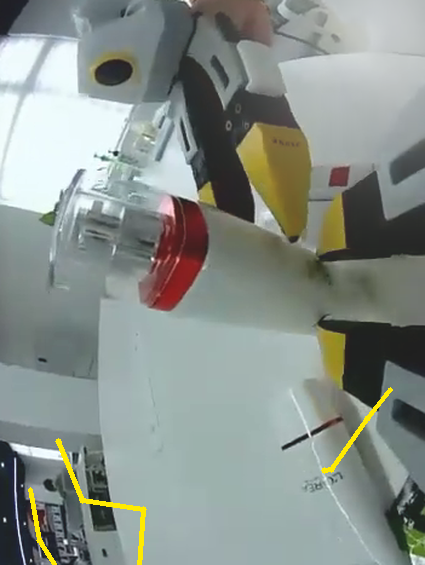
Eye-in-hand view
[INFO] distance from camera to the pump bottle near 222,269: 3 in
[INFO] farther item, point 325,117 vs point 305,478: point 325,117
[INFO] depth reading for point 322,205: 6 in
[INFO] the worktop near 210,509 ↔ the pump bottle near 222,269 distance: 11 in
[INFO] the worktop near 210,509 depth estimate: 8 in
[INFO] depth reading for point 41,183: 72 in
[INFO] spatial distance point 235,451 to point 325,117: 13 in
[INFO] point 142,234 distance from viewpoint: 3 in
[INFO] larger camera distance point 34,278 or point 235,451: point 34,278
